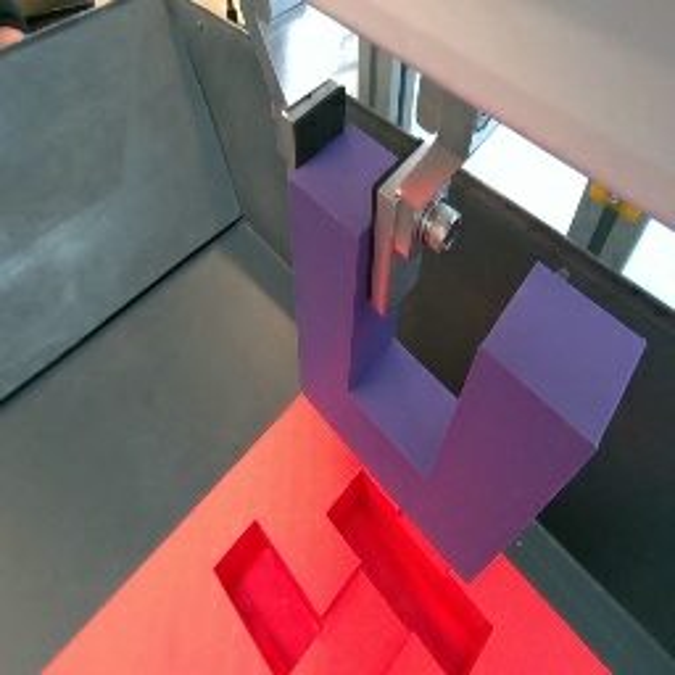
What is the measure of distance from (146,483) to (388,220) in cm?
30.0

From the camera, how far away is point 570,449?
9.8cm

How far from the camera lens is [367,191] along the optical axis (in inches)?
5.08

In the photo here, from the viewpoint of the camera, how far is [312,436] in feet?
0.960

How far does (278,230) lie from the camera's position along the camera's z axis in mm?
439

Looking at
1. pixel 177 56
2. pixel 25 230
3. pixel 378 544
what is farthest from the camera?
pixel 177 56

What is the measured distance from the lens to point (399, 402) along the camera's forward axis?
173mm

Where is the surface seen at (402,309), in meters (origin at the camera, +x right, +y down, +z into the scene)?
(0.061, -0.017, 0.351)

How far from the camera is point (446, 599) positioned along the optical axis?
0.268 m

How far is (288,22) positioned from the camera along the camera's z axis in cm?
12.1

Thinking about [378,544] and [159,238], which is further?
[159,238]

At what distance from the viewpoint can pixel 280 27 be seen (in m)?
0.120

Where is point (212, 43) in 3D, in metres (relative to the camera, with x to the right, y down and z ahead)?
(-0.123, -0.231, 0.427)

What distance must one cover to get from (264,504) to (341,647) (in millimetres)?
79

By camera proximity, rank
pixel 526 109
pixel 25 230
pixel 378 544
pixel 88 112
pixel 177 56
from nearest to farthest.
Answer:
pixel 526 109 < pixel 378 544 < pixel 25 230 < pixel 88 112 < pixel 177 56

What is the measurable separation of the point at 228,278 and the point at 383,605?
294 millimetres

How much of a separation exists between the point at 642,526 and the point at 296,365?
10.71 inches

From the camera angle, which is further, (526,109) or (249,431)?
(249,431)

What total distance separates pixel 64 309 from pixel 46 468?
11.7cm

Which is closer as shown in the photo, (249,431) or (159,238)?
(249,431)

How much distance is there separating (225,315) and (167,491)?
0.468 ft

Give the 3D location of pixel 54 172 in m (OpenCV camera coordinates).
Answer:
(-0.270, -0.121, 0.399)

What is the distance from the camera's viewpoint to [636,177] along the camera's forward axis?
61 mm
